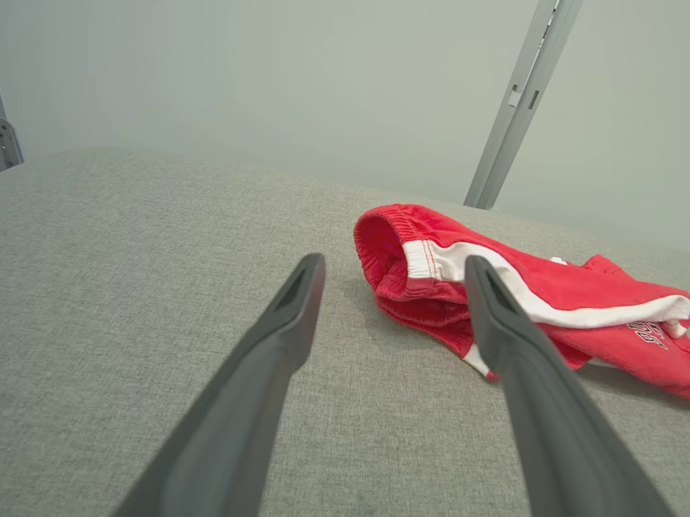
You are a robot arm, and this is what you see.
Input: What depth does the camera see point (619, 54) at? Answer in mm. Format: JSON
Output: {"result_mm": 573}
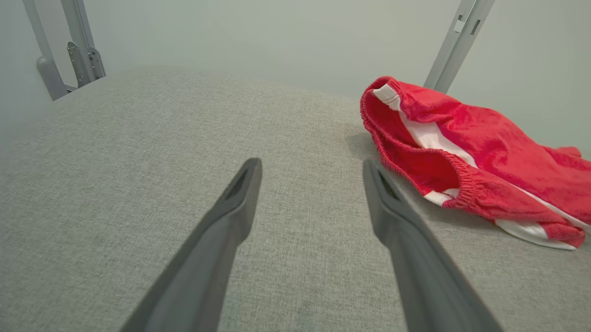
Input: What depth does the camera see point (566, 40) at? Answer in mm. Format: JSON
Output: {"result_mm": 549}
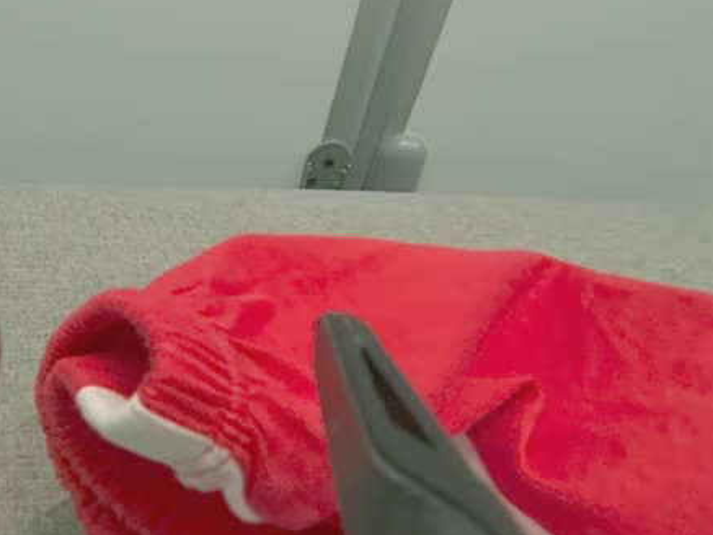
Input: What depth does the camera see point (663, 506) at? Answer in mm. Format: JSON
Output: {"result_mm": 164}
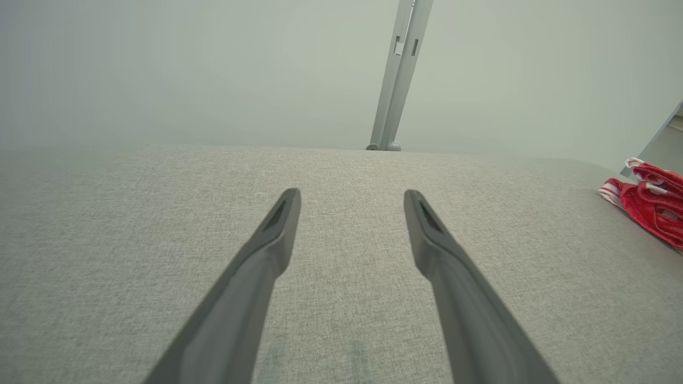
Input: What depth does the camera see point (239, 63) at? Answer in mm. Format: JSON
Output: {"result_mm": 546}
